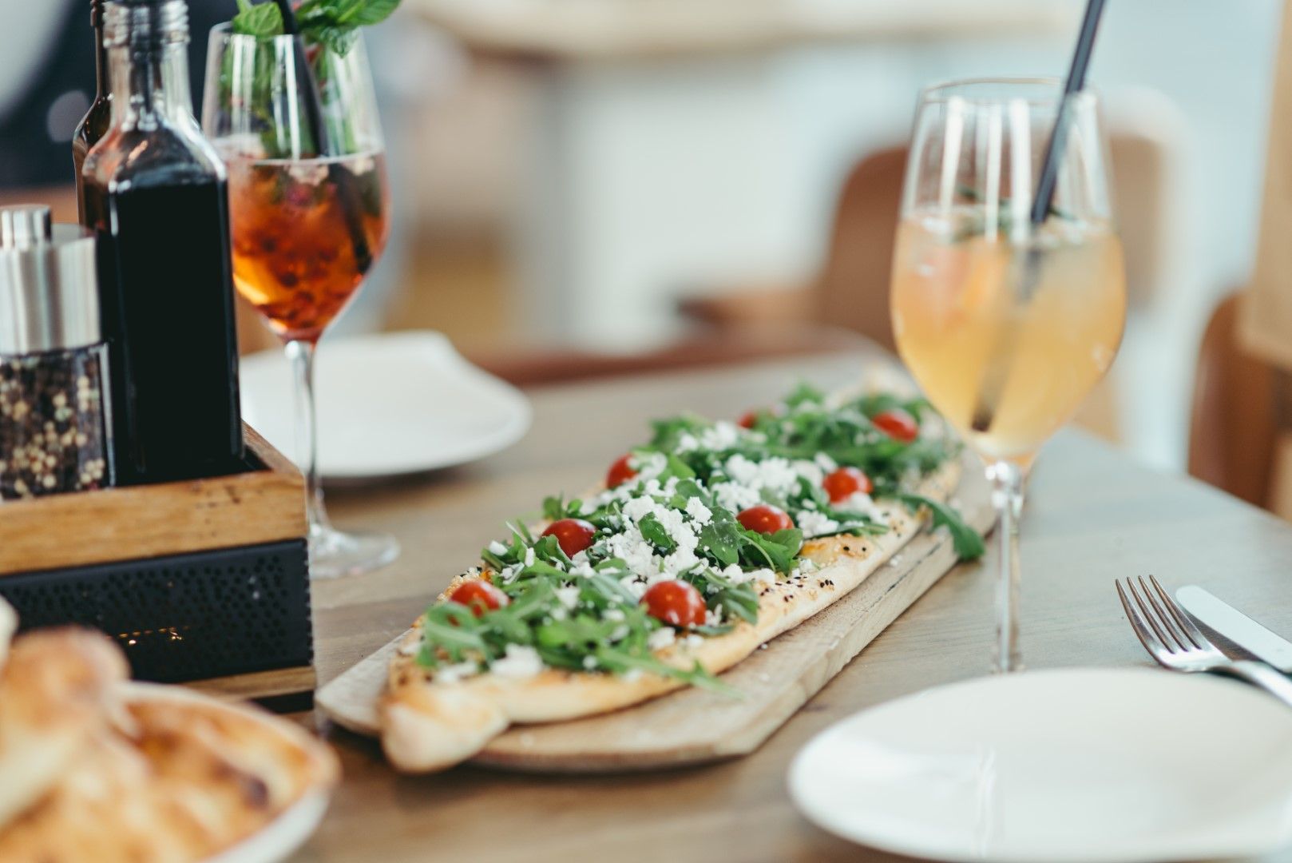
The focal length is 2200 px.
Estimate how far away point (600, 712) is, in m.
0.764
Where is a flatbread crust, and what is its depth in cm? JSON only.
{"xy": [564, 693], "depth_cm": 75.4}
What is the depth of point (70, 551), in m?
0.784
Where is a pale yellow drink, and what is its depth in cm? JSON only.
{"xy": [1007, 324], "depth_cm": 76.8}
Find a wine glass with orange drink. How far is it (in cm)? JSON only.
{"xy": [1005, 281], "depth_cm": 76.3}
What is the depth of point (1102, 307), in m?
0.773
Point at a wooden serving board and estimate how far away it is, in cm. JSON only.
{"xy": [702, 708], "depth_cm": 76.7}
